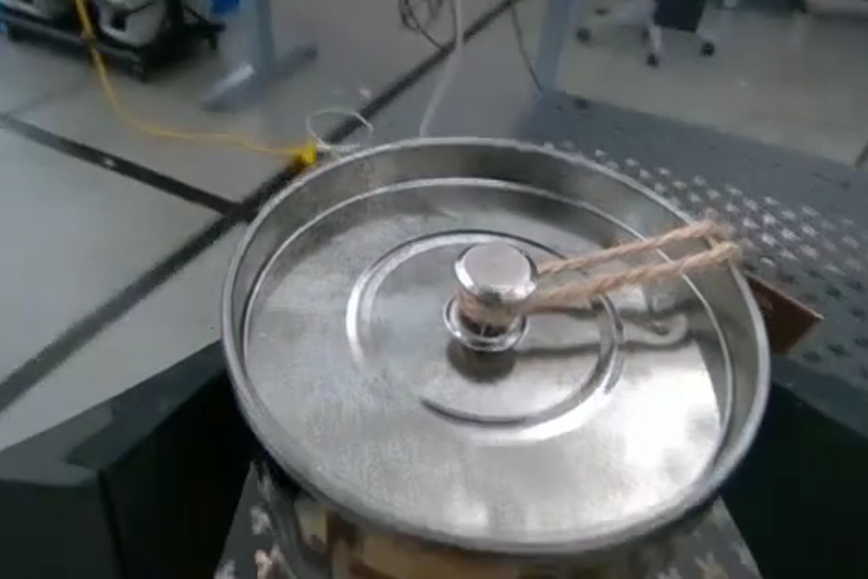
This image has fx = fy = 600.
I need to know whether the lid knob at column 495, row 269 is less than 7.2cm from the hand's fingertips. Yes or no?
Yes

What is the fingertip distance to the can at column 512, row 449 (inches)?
Approximately 1.4in

